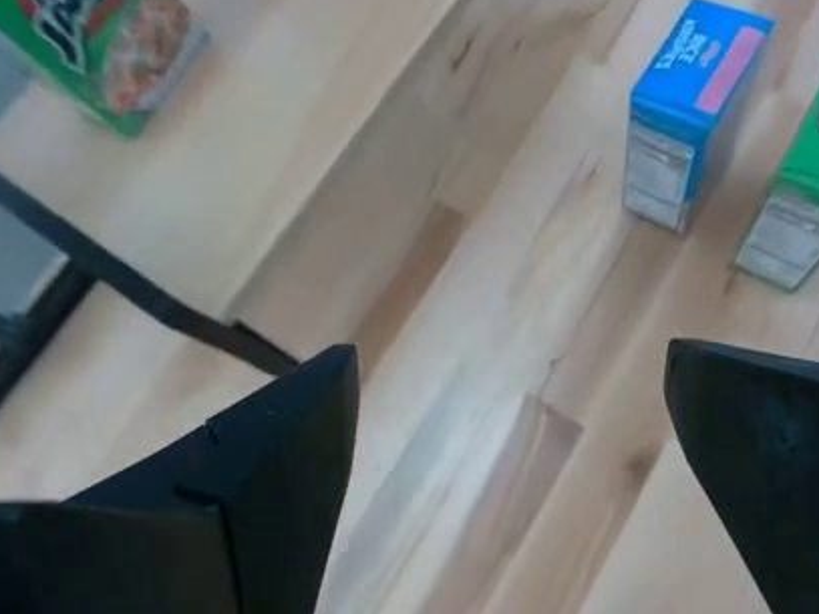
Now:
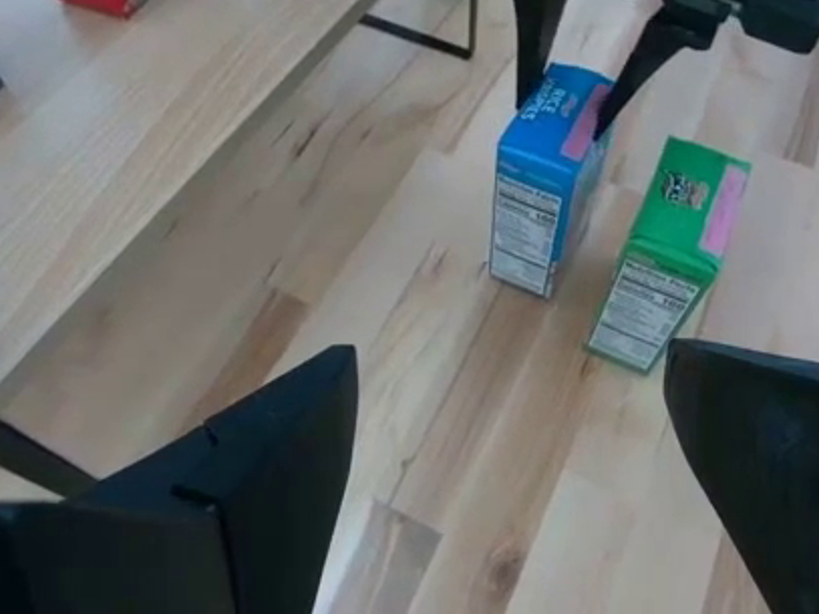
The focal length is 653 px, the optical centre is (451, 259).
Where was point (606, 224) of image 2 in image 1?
[762, 137]
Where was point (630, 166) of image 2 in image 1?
[795, 73]
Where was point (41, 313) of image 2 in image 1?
[259, 241]
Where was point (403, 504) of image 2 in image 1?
[551, 397]
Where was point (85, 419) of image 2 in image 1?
[286, 311]
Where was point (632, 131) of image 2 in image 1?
[799, 37]
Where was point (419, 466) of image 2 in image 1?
[565, 365]
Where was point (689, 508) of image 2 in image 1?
out of view
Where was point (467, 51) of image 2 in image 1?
out of view
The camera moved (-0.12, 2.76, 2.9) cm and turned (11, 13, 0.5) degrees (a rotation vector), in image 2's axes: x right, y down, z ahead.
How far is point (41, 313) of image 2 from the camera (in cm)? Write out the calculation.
Same point in image 1: (259, 241)
Lens distortion: small
With the camera's turn undone = (259, 241) rotated by (-11, -13, -0.5) degrees = (79, 375)
Disparity in y = 375 - 313 = 62 px
Pixels from centre = 375 - 259 = 116 px
Depth = (focal length × move down - pixels from centre × move ahead) / disparity = (653 × 2.76 - 116 × 2.9) / 62 = (1802.28 - 336.4) / 62 = 1465.88 / 62 = 23.6 cm
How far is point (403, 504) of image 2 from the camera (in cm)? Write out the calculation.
Same point in image 1: (551, 397)
Lens distortion: small
With the camera's turn undone = (551, 397) rotated by (-11, -13, -0.5) degrees = (405, 533)
Disparity in y = 533 - 504 = 29 px
Pixels from centre = 533 - 259 = 274 px
Depth = (focal length × move down - pixels from centre × move ahead) / disparity = (653 × 2.76 - 274 × 2.9) / 29 = (1802.28 - 794.6) / 29 = 1007.68 / 29 = 34.7 cm
